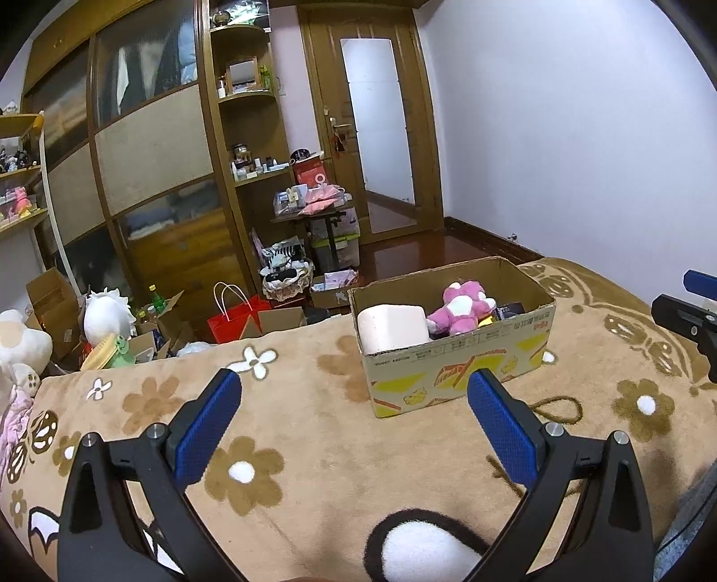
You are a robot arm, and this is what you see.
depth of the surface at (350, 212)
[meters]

1.563 m.

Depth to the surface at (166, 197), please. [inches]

44.6 in.

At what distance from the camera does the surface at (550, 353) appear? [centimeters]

32.4 cm.

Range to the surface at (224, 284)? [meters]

1.371 m.

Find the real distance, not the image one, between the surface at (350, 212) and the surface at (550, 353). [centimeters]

139.2 cm.

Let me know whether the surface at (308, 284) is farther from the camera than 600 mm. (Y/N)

Y.

